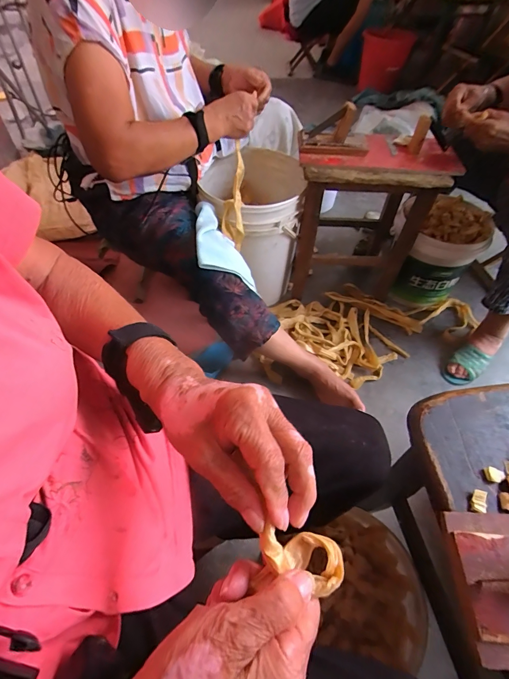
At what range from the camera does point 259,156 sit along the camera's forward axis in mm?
1029

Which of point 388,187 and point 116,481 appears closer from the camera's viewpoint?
point 116,481

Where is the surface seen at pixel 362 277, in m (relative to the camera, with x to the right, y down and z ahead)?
(0.370, -0.210, 1.177)

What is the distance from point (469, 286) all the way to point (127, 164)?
1165 millimetres

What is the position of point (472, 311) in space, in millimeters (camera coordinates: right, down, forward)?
(707, -91, 1121)

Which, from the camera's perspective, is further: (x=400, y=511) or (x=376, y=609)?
(x=400, y=511)

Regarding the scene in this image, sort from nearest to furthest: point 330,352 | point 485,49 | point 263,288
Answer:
point 330,352 → point 263,288 → point 485,49

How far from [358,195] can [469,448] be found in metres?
1.362

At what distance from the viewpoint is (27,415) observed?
0.206 meters

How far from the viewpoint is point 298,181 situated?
39.82 inches

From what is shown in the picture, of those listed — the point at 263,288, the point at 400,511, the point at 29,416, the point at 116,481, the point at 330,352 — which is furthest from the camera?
the point at 263,288

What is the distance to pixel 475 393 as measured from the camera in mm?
459

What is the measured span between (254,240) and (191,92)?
0.380m

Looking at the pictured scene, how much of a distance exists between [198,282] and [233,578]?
0.549m

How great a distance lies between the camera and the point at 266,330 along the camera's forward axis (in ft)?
2.520

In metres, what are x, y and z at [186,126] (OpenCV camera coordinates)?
(-0.132, -0.411, 0.666)

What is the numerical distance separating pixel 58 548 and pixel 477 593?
34.8cm

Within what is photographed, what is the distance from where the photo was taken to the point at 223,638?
0.175 meters

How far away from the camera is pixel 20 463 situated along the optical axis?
7.78 inches

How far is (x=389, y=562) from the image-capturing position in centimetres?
53.3

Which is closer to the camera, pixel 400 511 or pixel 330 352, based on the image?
pixel 400 511

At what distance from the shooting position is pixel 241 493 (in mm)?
215
